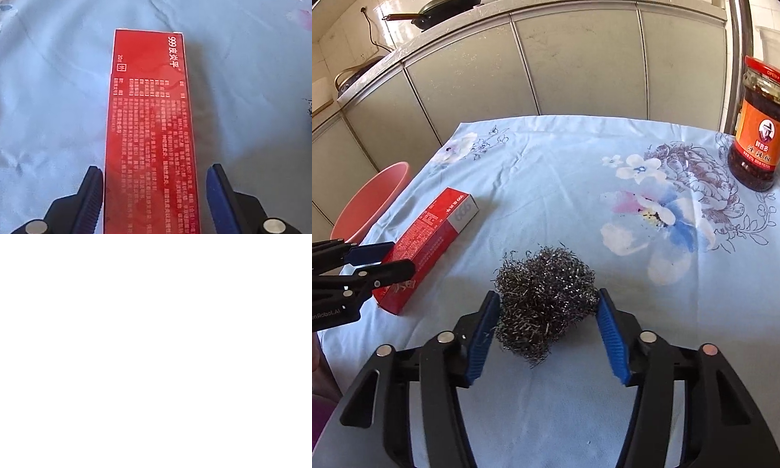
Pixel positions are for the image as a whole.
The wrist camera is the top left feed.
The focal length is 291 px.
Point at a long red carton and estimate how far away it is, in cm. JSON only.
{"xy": [152, 158], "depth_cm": 12.6}
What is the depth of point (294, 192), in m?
0.148
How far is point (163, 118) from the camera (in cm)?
13.8
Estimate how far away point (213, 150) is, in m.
0.158
